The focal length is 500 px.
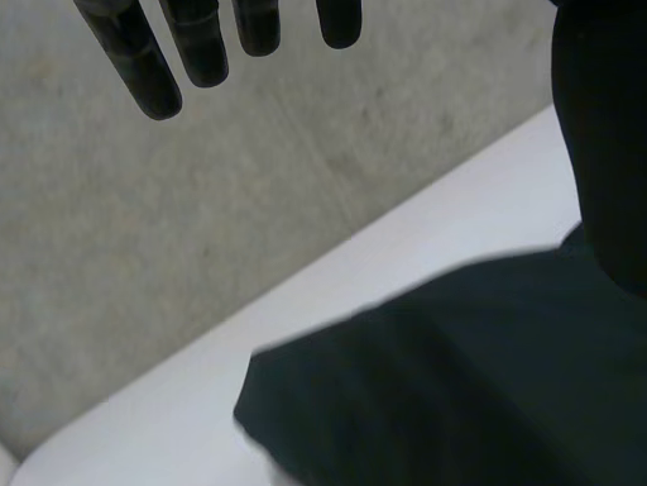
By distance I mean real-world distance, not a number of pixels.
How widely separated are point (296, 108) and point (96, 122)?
266 mm

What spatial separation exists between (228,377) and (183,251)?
8.71 inches

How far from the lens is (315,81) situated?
718 mm

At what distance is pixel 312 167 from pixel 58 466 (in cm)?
49.7

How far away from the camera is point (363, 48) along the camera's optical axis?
727 millimetres

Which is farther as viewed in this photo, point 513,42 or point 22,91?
point 513,42

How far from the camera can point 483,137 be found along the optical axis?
804 mm

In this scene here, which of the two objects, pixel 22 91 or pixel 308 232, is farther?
pixel 308 232

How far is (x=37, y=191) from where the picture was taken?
2.141 ft

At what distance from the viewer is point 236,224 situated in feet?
2.385

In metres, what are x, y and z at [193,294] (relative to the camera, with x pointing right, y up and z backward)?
(-0.186, -0.073, -0.730)

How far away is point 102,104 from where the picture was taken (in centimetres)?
65.3

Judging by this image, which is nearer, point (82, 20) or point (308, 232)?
point (82, 20)

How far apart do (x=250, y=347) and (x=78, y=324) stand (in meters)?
0.262

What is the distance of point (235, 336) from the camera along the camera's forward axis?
2.202ft

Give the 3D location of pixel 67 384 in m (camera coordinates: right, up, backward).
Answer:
(-0.352, -0.194, -0.709)

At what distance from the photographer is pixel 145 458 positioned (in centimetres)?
50.8

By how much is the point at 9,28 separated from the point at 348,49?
1.418 ft

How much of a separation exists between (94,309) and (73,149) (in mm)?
216

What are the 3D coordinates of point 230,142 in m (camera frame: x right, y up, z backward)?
(-0.130, 0.142, -0.703)

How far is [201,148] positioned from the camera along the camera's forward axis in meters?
0.695
